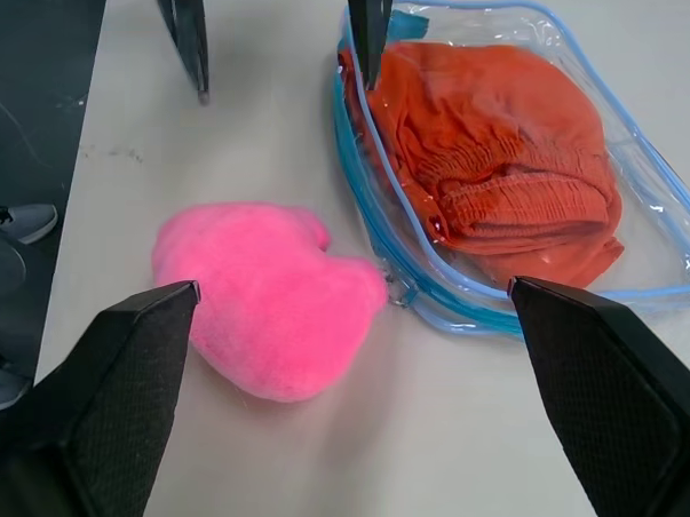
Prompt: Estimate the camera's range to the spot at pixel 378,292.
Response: 194 mm

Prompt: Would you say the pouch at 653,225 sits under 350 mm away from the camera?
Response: yes

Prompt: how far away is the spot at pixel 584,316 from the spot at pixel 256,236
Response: 127 mm

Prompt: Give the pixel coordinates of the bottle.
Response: no bottle visible

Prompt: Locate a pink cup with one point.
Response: not in the image

